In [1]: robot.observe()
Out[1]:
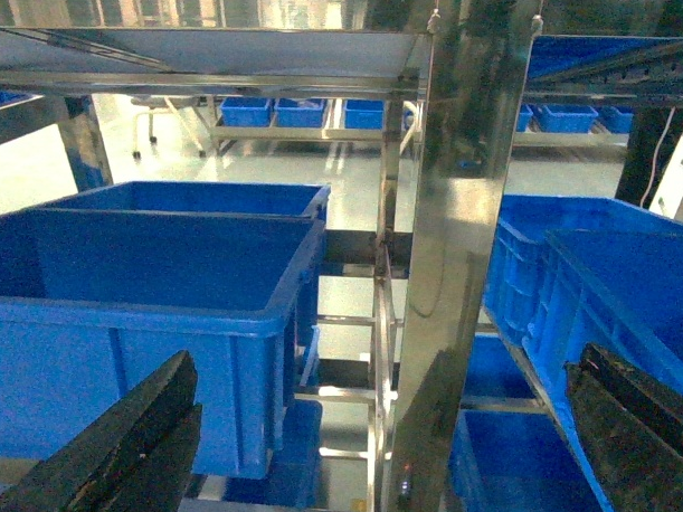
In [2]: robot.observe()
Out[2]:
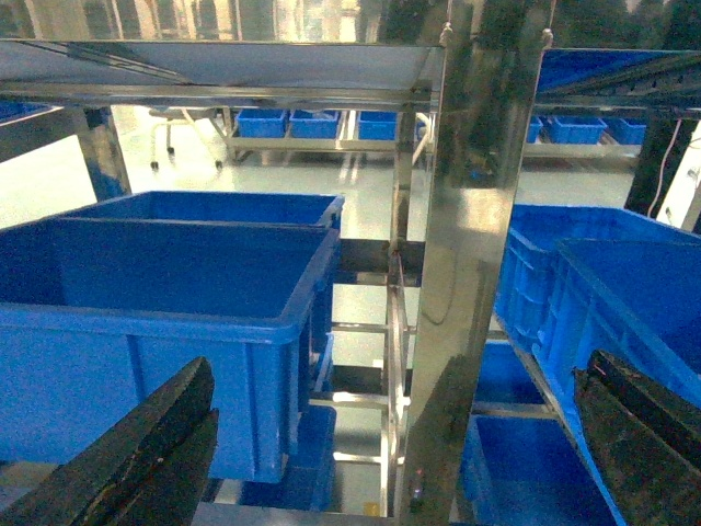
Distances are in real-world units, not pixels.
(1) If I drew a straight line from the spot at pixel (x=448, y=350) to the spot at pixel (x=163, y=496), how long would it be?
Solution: Roughly 18.5 cm
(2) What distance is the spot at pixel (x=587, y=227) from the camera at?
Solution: Roughly 101.1 cm
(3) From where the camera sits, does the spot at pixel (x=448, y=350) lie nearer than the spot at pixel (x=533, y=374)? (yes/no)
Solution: Yes
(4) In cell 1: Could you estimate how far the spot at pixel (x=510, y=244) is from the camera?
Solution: Roughly 66.7 cm
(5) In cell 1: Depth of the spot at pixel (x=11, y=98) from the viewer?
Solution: Roughly 87.2 cm
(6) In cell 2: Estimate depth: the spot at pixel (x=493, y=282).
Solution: Roughly 22.9 cm
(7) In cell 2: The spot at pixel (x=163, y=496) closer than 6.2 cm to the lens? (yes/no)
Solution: No
